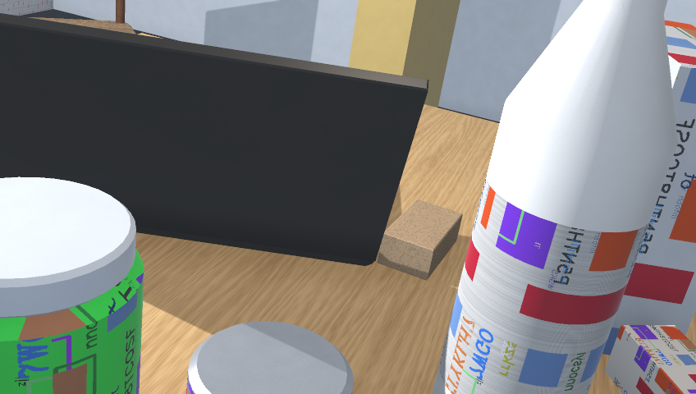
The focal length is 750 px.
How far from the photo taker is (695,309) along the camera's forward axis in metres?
0.485

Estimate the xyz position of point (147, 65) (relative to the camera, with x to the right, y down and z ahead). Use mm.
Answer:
(-106, -69, 397)

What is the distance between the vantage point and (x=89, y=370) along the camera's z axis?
263mm

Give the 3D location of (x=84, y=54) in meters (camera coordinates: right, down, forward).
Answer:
(-0.138, -0.075, 0.395)

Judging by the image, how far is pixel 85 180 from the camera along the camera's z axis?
50.4 centimetres

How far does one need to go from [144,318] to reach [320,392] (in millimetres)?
146

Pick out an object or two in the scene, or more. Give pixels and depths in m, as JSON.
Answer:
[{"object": "laptop", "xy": [209, 136], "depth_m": 0.446}, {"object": "box", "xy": [419, 239], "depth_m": 0.556}]

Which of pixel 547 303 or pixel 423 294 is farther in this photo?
pixel 423 294

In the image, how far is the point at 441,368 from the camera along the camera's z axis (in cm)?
39.3

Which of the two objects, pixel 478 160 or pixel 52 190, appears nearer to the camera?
pixel 52 190

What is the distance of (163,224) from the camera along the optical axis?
54.3 centimetres

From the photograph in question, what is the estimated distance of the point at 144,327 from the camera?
0.455 metres

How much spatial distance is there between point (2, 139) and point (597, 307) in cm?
36.6

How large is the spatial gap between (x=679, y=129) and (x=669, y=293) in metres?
0.111

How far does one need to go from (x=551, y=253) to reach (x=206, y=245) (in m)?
0.299

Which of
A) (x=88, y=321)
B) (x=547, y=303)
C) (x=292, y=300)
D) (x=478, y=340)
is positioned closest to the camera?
(x=88, y=321)

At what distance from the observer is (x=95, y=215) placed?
281mm

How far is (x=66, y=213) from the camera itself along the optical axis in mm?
279
